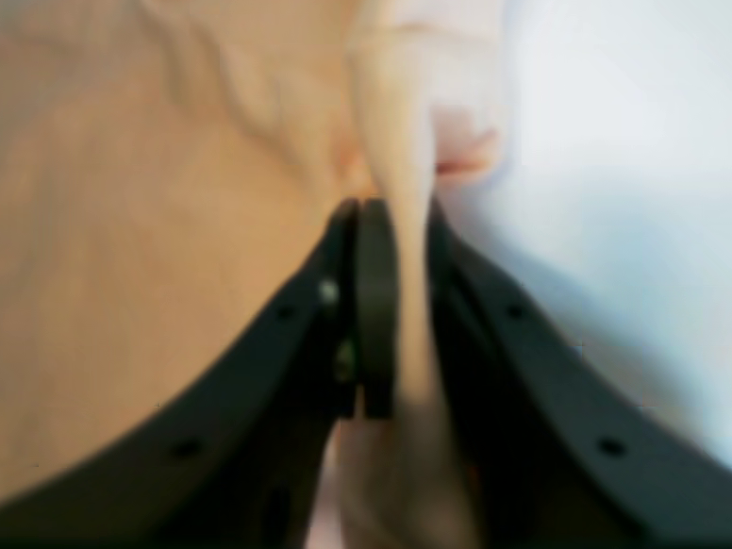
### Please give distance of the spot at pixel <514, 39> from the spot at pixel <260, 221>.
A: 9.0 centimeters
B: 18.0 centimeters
A

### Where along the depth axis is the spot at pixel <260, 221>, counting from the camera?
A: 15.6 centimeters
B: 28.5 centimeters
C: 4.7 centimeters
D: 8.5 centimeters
A

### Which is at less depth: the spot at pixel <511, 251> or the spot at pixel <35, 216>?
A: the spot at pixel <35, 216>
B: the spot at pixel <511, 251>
B

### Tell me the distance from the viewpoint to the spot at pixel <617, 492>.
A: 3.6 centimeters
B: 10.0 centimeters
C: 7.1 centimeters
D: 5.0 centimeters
D

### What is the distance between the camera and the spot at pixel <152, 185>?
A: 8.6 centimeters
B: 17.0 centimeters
B

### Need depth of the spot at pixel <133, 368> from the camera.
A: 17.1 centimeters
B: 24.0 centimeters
A

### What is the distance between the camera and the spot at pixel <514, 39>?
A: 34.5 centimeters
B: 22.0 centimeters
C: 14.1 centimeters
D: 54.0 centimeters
C

